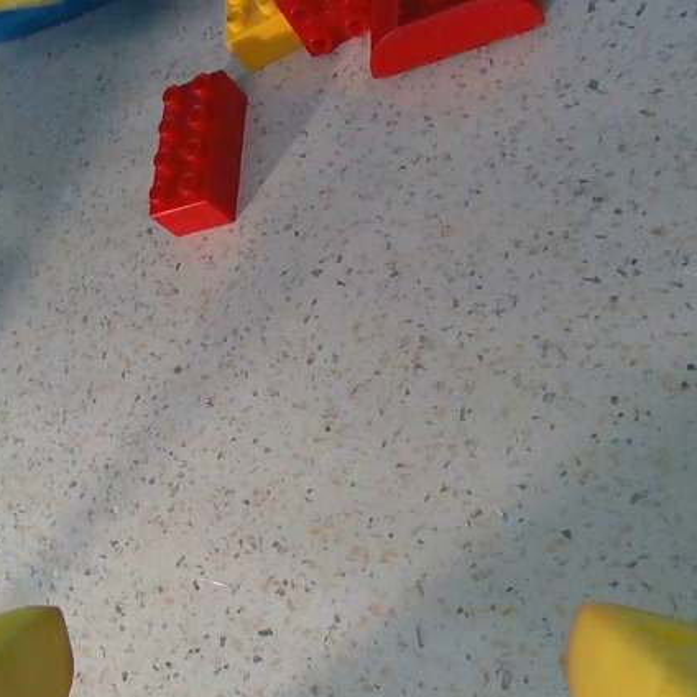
Q: how far left right up down to get on the red lego at pixel (x=194, y=189)
Measure in centimetres. Use a full sentence.
A: The in-plane displacement between the gripper axis and the red lego at pixel (x=194, y=189) amounts to 5 centimeters left and 3 centimeters up.
Q: I need to center on the small yellow lego at pixel (x=260, y=36). Shift left or right? Use a full sentence.
A: Horizontally, the small yellow lego at pixel (x=260, y=36) is offset from the gripper to the left.
Q: How far do you have to raise or lower the gripper, in its own frame, to point straight at the small yellow lego at pixel (x=260, y=36)? Measure in centimetres. Use a full sentence.
A: To bring the jaws onto the small yellow lego at pixel (x=260, y=36) vertically in the wrist view, the gripper should travel 9 centimeters up.
Q: How far to go forward till I'm level with the red lego at pixel (x=194, y=189)? Measure in centimetres. Use a full sentence.
A: The approach-axis offset between the TCP and the red lego at pixel (x=194, y=189) is 20 centimeters.
Q: How far ahead of your fingertips is the small yellow lego at pixel (x=260, y=36), counting only the way the gripper faces? Measure in centimetres. Use a full sentence.
A: Ignoring sideways offset, the small yellow lego at pixel (x=260, y=36) is ahead of the fingertips along the approach axis by 24 centimeters.
